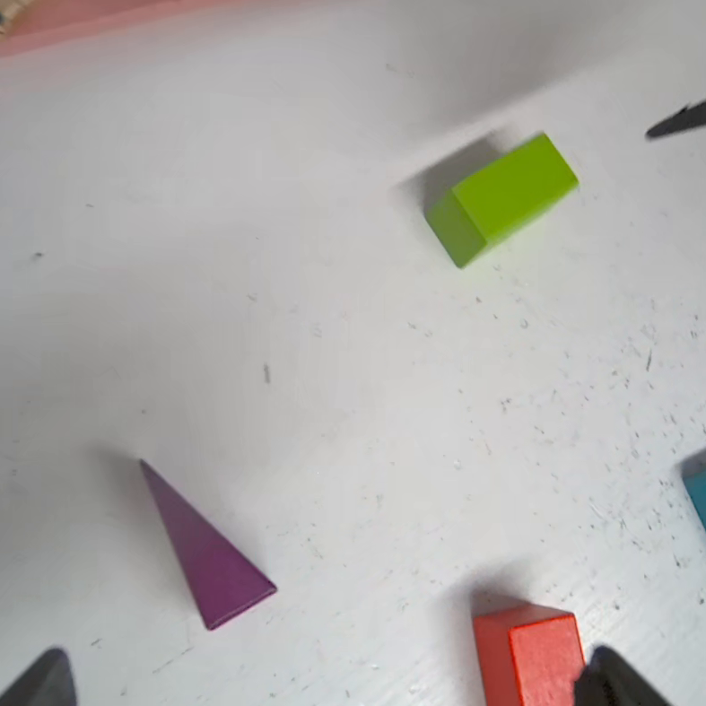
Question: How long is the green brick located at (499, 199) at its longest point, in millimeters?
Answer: My estimate is 67 mm.

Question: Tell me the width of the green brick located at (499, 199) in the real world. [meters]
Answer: It's about 0.029 m across.

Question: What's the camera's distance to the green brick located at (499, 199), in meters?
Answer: About 0.269 m from the camera.

